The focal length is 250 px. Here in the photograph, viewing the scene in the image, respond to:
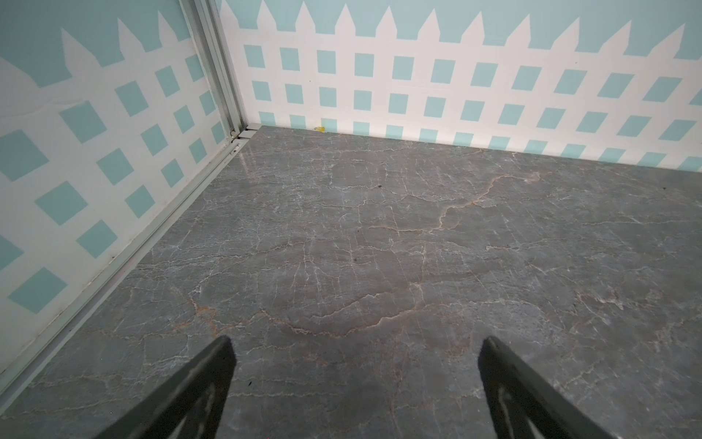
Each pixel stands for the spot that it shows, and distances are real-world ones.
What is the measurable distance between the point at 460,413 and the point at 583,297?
0.16 m

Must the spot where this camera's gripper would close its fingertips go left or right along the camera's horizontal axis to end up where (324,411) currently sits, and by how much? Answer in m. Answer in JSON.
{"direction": "left", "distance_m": 0.020}

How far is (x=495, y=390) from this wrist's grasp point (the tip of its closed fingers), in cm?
5.1

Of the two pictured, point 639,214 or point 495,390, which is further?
point 639,214

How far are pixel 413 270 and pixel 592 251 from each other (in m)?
0.19

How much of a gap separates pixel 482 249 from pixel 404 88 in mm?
268

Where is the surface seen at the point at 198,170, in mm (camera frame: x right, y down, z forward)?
(-261, -64, 405)

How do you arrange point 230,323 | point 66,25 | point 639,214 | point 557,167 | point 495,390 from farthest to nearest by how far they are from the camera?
point 557,167 > point 639,214 > point 66,25 > point 230,323 > point 495,390

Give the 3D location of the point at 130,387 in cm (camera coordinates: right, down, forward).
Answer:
(-15.3, 11.2, 16.6)

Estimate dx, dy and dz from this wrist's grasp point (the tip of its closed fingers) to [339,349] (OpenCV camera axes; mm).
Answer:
(-11, 46, 91)

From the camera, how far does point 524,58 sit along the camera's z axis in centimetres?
34.6

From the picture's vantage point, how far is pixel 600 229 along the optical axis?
27.5 centimetres

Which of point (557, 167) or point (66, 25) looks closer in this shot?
point (66, 25)

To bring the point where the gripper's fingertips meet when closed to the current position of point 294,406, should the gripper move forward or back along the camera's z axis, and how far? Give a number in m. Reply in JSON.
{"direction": "forward", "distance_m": 0.067}

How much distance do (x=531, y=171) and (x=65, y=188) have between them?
0.55 metres

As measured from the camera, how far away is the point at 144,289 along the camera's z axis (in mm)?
215

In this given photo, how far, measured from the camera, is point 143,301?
208 mm

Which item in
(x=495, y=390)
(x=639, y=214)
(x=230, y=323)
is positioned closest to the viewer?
(x=495, y=390)

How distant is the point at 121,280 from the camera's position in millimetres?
221

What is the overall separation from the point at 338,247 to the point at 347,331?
80mm

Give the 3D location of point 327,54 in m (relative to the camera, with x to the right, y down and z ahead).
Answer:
(-0.043, -0.229, 0.382)

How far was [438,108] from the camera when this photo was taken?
0.41 meters

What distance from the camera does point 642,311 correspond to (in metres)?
0.21

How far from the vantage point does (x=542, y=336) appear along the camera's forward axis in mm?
195

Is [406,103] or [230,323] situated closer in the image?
[230,323]

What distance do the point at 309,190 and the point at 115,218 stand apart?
226mm

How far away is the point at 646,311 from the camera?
0.691 feet
